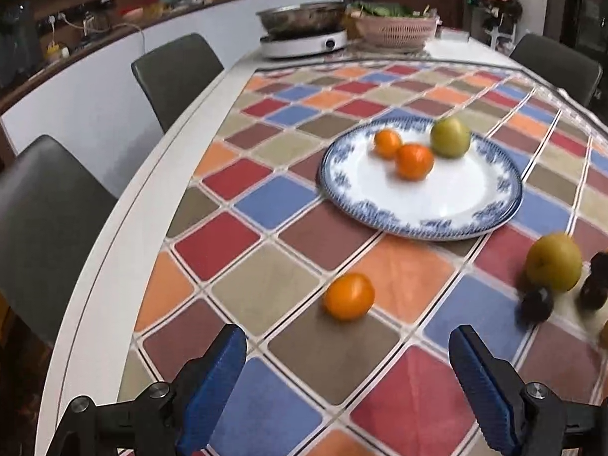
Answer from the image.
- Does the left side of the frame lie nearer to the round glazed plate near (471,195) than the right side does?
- no
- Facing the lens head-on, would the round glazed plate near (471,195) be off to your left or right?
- left
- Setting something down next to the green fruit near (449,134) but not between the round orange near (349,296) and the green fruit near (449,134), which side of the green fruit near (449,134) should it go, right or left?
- right
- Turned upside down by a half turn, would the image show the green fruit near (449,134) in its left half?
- yes
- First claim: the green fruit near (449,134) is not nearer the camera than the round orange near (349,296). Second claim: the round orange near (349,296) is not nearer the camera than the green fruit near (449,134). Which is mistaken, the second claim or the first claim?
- the second claim
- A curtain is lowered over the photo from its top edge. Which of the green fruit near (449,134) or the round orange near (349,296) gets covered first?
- the green fruit
